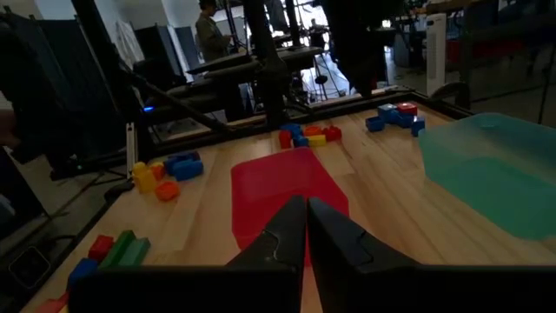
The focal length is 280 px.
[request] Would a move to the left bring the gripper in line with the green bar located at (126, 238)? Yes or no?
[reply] Yes
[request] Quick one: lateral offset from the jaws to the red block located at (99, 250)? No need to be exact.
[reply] 25cm left, roughly.
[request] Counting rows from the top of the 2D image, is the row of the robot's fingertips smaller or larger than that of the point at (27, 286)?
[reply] The row number is smaller for the robot's fingertips.
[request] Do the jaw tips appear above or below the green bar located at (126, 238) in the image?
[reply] The jaw tips appear above the green bar located at (126, 238) in the image.
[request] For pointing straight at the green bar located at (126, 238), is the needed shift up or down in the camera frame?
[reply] Camera frame says down.
